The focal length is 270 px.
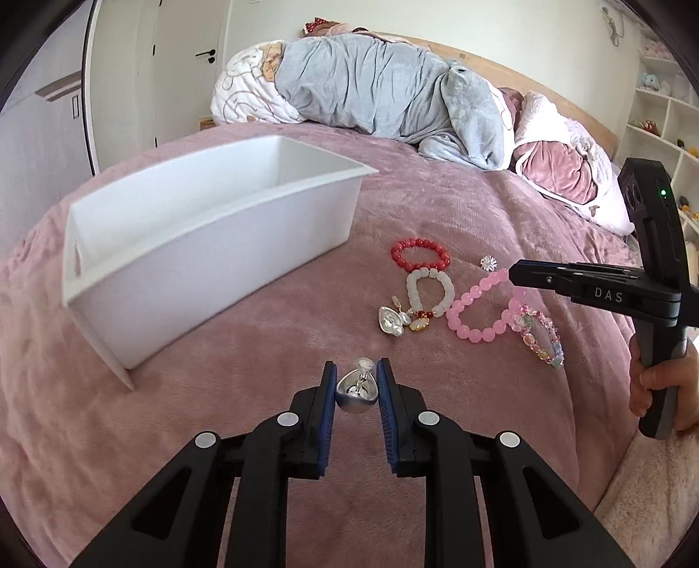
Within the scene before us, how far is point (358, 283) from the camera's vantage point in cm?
25.5

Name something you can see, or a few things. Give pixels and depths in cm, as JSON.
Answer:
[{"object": "silver heart-shaped earring", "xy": [356, 390], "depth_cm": 11.1}, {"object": "white box", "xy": [210, 236], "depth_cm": 15.6}]

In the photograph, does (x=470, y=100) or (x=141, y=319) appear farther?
(x=470, y=100)

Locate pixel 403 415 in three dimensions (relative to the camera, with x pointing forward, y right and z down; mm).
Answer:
(82, 17, 37)

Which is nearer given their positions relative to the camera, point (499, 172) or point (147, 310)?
point (147, 310)

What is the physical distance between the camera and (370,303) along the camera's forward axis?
0.238 m

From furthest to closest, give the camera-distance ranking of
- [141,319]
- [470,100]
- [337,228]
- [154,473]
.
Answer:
[470,100]
[337,228]
[141,319]
[154,473]

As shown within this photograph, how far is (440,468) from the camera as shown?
5.8 cm

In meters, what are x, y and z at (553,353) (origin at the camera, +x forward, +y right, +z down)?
(0.208, 0.199, 0.051)

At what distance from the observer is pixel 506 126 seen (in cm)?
56.6

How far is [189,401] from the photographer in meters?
0.147

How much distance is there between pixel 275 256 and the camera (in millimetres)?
229

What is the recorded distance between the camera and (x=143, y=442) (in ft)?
0.389

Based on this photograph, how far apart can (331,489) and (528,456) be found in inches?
4.60

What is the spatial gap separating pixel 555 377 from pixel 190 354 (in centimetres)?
31.1

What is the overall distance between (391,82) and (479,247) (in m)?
0.742

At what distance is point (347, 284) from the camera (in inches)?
9.91

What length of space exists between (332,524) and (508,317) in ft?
0.749
